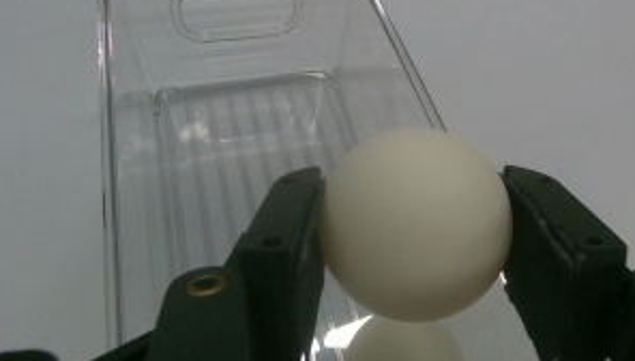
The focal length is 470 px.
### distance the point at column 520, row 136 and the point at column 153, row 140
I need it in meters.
around 0.19m

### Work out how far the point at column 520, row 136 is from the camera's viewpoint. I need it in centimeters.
around 24cm

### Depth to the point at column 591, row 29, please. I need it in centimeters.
around 30cm

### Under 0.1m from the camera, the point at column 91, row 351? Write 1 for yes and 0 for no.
0

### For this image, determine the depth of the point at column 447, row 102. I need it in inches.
around 10in

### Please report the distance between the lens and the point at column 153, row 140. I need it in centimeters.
around 23cm

